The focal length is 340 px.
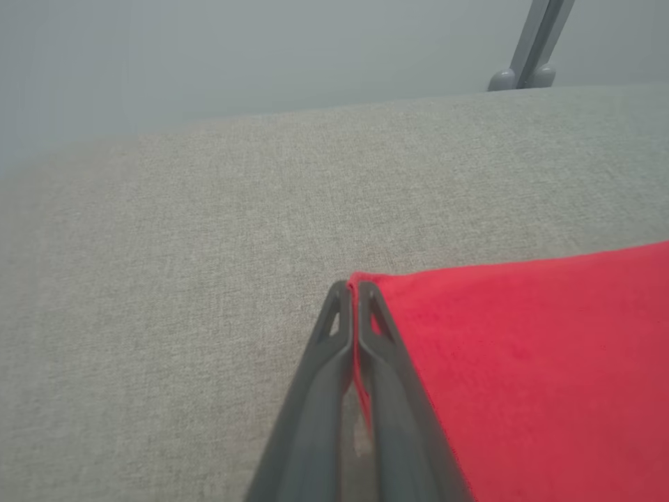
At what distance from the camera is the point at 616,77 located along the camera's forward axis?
1.761 ft

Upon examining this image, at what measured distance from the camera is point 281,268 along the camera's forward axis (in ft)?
0.558

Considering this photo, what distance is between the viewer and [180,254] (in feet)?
0.596

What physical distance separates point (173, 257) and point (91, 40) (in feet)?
1.367

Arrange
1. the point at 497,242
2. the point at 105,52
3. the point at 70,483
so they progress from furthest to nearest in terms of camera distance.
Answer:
1. the point at 105,52
2. the point at 497,242
3. the point at 70,483

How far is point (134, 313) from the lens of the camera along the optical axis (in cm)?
16.3

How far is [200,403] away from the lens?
0.137 metres

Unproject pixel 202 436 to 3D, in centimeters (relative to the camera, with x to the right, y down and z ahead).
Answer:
(-4.9, 6.8, 13.0)

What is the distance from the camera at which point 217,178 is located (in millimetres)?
217

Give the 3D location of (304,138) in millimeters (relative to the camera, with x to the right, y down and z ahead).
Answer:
(-21, -78, 238)

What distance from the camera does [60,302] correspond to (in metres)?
0.171

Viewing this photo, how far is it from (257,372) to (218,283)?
1.94 inches

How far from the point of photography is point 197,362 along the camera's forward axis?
0.146 metres

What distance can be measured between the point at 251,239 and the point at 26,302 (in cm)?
11.3

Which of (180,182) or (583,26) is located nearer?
(180,182)

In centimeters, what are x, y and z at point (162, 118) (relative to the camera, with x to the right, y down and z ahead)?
(-25.6, -19.7, 51.8)

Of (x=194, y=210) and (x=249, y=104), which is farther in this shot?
(x=249, y=104)

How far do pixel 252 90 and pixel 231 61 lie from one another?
0.158ft

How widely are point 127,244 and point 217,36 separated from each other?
0.363 metres

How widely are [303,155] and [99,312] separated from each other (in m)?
0.141

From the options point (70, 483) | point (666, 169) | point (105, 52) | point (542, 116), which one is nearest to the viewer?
point (70, 483)

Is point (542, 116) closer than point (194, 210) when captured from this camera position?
No

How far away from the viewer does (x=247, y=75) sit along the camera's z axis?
478 millimetres
